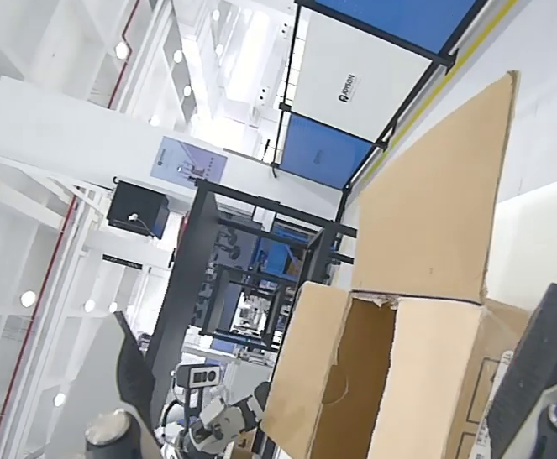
Point x=349, y=339 sits 0.45 m from the camera.
The distance from point x=430, y=273 to point x=142, y=244 is 6.11 m.
The range from the camera to point x=178, y=161 is 4.65 m.
Point x=21, y=158 is farther from the camera than point x=359, y=427 by 4.20 m.
Seen from the camera, point x=430, y=273 lies at a depth of 0.25 m.
The z-distance from the camera to point x=338, y=182 is 4.81 m.
Measured point to point, point x=338, y=182 and point x=359, y=427 are 4.46 m apart.
